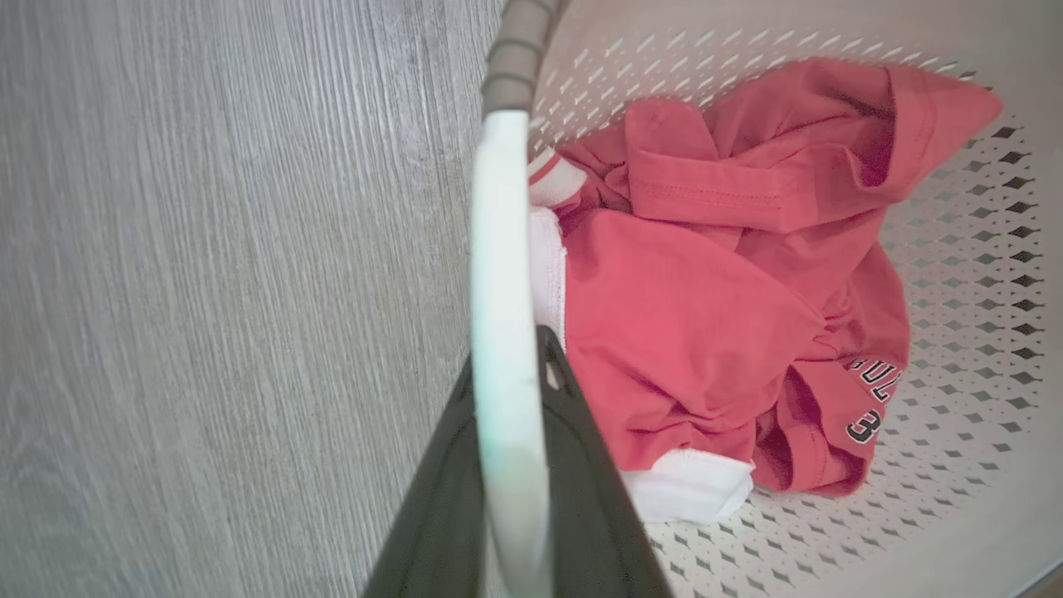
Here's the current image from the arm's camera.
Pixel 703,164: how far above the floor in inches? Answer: It's 3.0 inches up.
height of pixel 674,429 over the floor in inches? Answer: It's 2.4 inches up.
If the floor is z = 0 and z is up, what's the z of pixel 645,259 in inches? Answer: Its height is 2.7 inches.
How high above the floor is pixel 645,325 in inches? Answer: It's 2.8 inches up.
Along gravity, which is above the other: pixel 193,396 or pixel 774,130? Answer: It's pixel 774,130.
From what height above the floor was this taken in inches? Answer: It's 9.0 inches up.
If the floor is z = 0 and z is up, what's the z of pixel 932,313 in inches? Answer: Its height is 2.8 inches.
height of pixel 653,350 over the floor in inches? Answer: Its height is 2.8 inches.
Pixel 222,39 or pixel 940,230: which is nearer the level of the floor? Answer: It's pixel 222,39.
